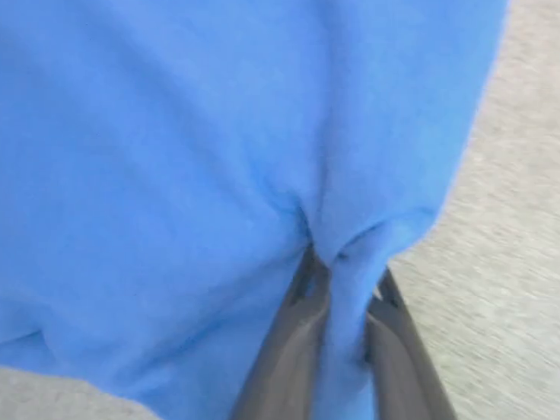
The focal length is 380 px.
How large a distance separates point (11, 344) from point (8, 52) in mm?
103

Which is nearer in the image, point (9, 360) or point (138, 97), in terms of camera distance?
point (138, 97)

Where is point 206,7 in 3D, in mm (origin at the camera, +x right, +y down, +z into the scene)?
(-23, -65, 125)

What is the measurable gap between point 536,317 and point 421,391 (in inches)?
3.47

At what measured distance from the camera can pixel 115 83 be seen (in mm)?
127

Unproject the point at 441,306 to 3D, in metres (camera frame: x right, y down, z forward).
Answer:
(0.056, 0.033, 0.123)

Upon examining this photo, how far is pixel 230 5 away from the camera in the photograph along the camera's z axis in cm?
12.4

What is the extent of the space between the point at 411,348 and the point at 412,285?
63 millimetres

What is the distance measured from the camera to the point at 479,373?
0.395 ft

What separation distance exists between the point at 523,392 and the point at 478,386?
0.016 meters

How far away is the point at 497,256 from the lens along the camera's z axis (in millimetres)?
122

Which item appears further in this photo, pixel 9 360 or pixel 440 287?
pixel 9 360

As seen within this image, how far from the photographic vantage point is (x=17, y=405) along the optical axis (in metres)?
0.151

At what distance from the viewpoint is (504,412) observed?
118 millimetres

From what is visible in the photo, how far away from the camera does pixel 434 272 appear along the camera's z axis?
0.408ft

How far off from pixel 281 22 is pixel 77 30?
0.224ft

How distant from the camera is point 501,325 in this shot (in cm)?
12.0

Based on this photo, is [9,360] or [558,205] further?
[9,360]

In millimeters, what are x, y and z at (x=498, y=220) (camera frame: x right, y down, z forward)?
(76, 4, 122)

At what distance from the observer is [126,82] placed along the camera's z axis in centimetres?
12.5
